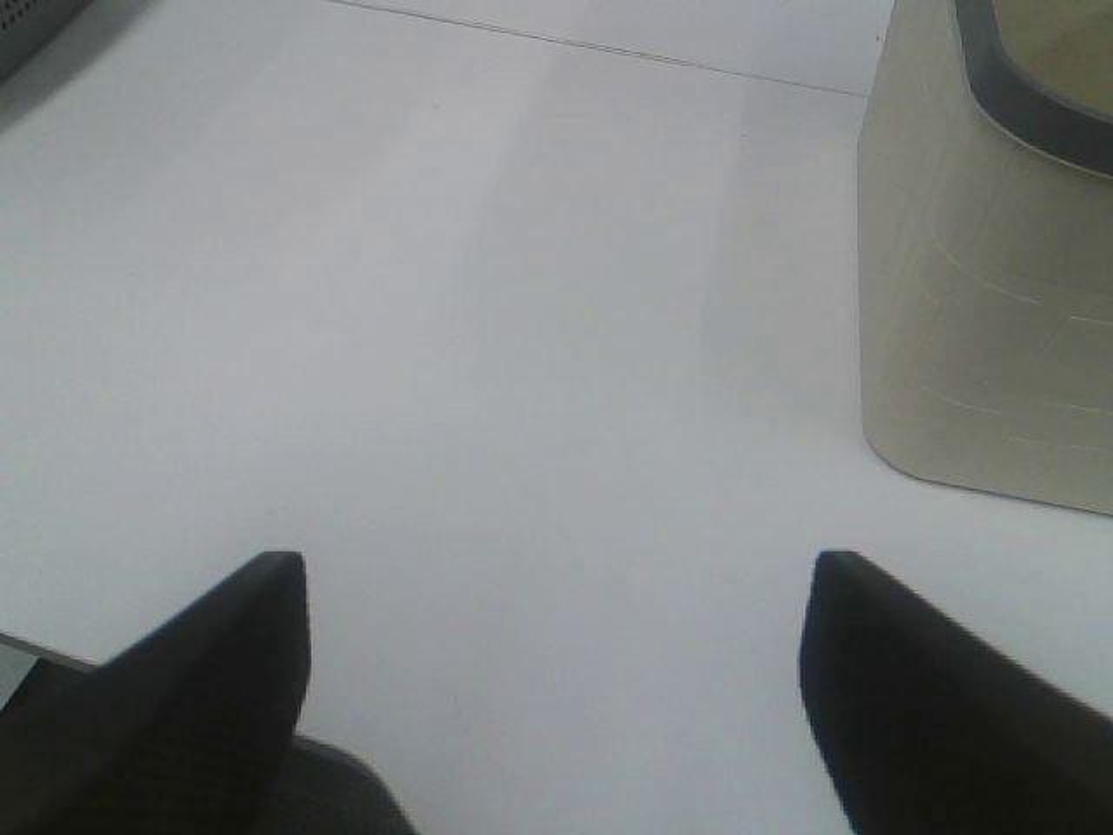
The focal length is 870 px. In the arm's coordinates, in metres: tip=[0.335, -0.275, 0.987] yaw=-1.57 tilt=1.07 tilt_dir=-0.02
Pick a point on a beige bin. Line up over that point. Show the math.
Beige bin: at (992, 296)
Spot straight below the gripper: below the image
Error right in the image ~ 0.176 m
Error up in the image ~ 0.188 m
Image right, in the arm's axes = (cos(yaw), sin(yaw)) = (cos(-1.57), sin(-1.57)) = (0.001, -1.000)
Image up, in the arm's axes = (-sin(yaw), cos(yaw)) = (1.000, 0.001)
Move = error right * image right + error up * image up = 0.176 * (0.001, -1.000) + 0.188 * (1.000, 0.001) = (0.188, -0.176) m
New position = tip + move = (0.335, -0.275) + (0.188, -0.176) = (0.523, -0.451) m
Distance to move = sqrt(0.188**2 + (-0.176)**2) = 0.258 m
Lined up already (within 0.02 m)? 0.258 >= 0.02, so no
